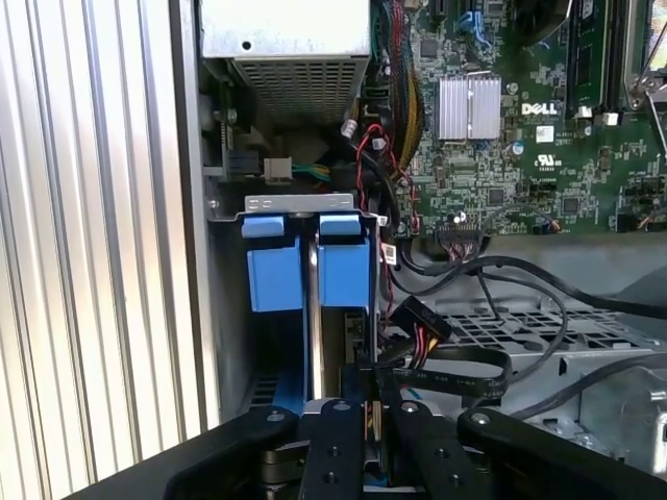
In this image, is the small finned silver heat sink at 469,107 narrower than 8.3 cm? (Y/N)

Y

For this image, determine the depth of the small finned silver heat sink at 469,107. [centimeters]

Somewhere near 29.3 cm.

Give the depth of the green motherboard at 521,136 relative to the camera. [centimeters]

That's 30.3 cm.

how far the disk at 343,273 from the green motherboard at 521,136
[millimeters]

My estimate is 210 mm.

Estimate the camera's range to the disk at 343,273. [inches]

Looks like 6.8 in.

